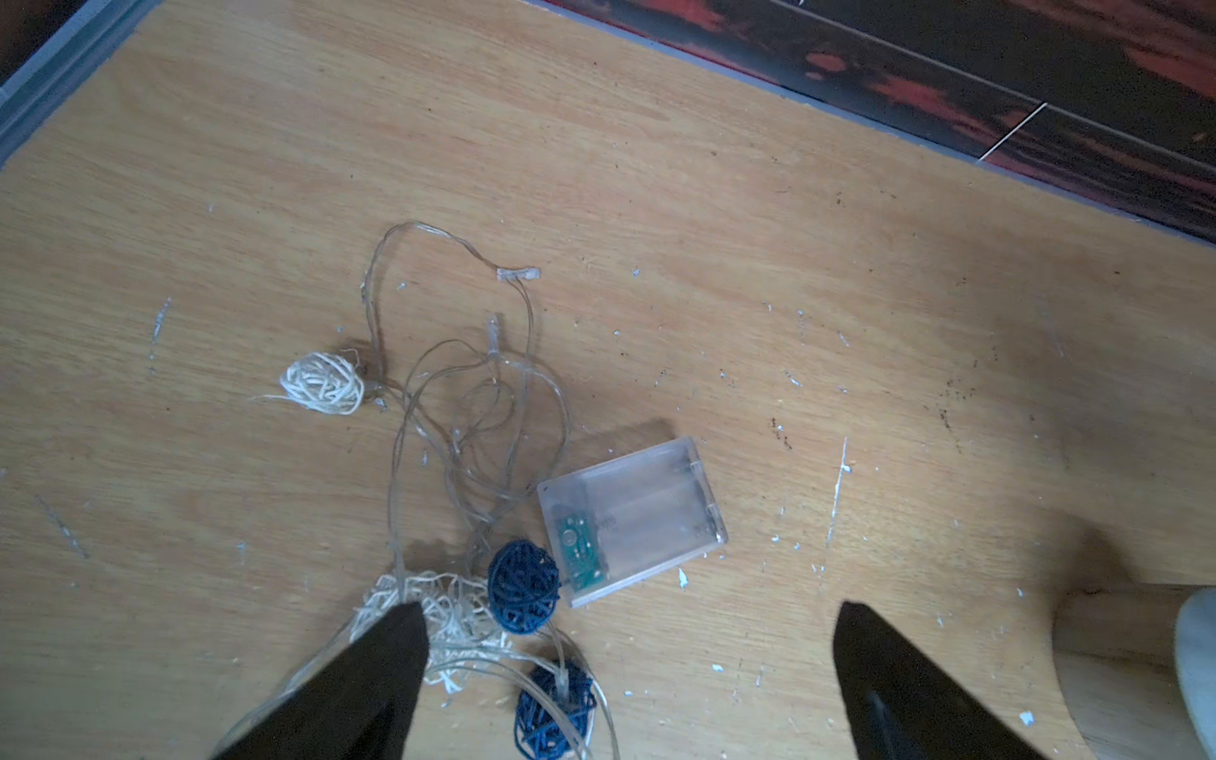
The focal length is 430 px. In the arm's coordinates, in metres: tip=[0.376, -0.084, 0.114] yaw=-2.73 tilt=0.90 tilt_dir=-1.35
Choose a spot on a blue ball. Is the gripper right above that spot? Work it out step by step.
Blue ball: at (521, 584)
Spot straight below the gripper: (563, 602)
Error right in the image: about -0.020 m
Error up in the image: about 0.007 m
Image right, in the arm's axes = (cos(yaw), sin(yaw)) = (cos(-2.73), sin(-2.73)) = (-0.916, -0.400)
Image up, in the arm's axes = (-sin(yaw), cos(yaw)) = (0.400, -0.916)
Move = error right * image right + error up * image up = -0.020 * (-0.916, -0.400) + 0.007 * (0.400, -0.916) = (0.021, 0.002) m
Goal = tip + move = (0.376, -0.084) + (0.021, 0.002) = (0.397, -0.082) m
Length of the move = sqrt(0.021^2 + 0.002^2) = 0.021 m
Lined up (within 0.02 m)? 0.021 >= 0.02, so no
